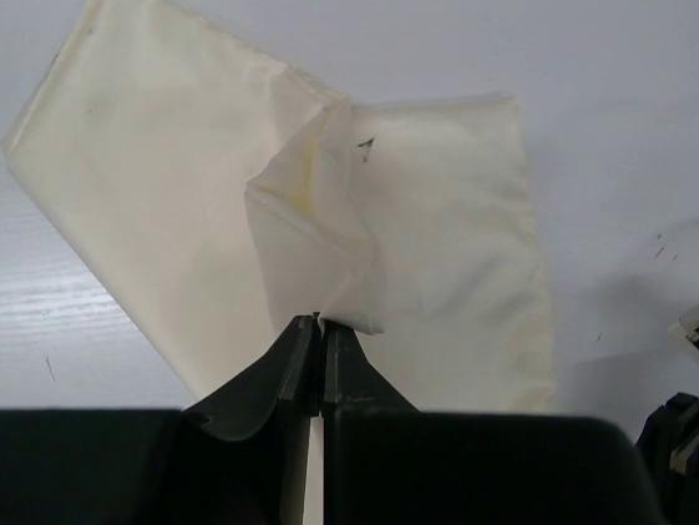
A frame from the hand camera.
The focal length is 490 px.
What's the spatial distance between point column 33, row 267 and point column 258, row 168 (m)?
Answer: 0.147
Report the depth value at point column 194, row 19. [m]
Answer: 0.302
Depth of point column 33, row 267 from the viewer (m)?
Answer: 0.286
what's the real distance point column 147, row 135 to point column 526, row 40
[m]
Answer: 0.263
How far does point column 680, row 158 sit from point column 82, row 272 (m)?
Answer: 0.431
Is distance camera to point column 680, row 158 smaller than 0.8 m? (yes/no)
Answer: yes
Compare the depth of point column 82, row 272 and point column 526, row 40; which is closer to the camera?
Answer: point column 82, row 272
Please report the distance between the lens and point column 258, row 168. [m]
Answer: 0.307
